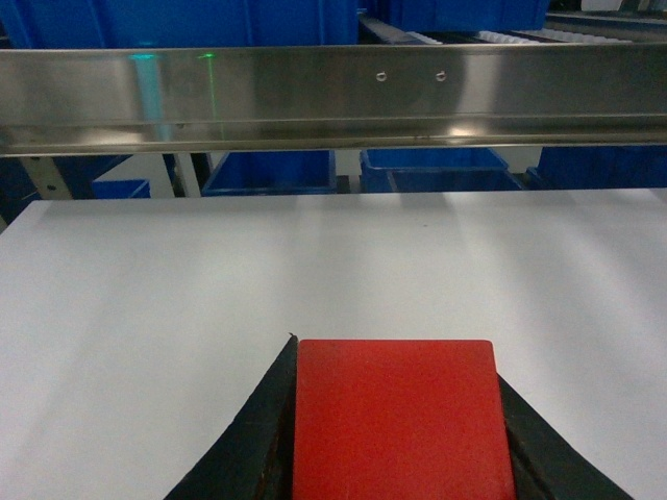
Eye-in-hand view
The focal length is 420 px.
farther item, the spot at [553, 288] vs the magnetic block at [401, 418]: the spot at [553, 288]
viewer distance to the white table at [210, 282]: 41.8 centimetres
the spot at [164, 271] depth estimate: 43.0 centimetres
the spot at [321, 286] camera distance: 41.3 centimetres
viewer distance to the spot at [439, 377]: 7.0 centimetres
